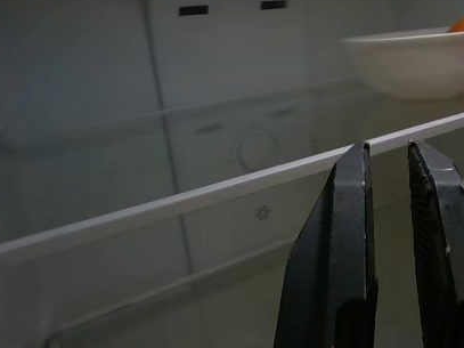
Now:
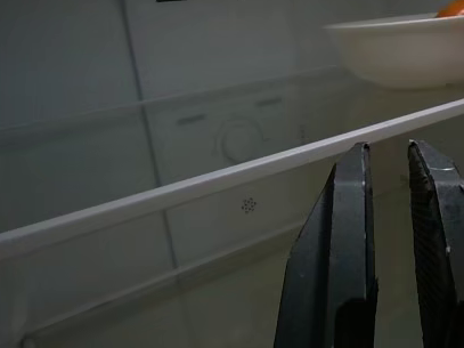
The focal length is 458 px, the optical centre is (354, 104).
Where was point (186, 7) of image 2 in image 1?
[207, 21]
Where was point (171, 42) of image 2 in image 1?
[192, 54]
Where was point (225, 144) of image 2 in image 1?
[241, 153]
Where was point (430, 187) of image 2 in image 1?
on the gripper
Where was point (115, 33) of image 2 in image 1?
[139, 45]
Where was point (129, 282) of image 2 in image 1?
[147, 286]
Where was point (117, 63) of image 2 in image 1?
[141, 74]
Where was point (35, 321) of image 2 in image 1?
[59, 322]
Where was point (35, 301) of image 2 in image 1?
[59, 303]
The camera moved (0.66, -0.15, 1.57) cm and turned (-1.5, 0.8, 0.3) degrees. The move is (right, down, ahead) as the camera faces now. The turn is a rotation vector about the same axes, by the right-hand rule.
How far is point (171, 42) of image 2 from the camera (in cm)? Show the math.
Same point in image 1: (192, 54)
Lens distortion: small
With the camera's turn undone = (192, 54) rotated by (1.5, -0.8, -0.3) degrees = (184, 42)
Parallax in x = 184 − 171 = 13 px
Pixels from centre = 184 − 354 = -170 px
Depth = (focal length × move right − pixels from centre × move ahead) ÷ parallax = (458 × 0.66 − (-170) × 1.57) ÷ 13 = (302.28 − (-266.9)) ÷ 13 = 569.18 ÷ 13 = 43.8 cm
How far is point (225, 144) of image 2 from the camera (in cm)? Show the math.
Same point in image 1: (241, 153)
Lens distortion: small
With the camera's turn undone = (241, 153) rotated by (1.5, -0.8, -0.3) degrees = (235, 142)
Parallax in x = 235 − 225 = 10 px
Pixels from centre = 235 − 354 = -119 px
Depth = (focal length × move right − pixels from centre × move ahead) ÷ parallax = (458 × 0.66 − (-119) × 1.57) ÷ 10 = (302.28 − (-186.83)) ÷ 10 = 489.11 ÷ 10 = 48.9 cm
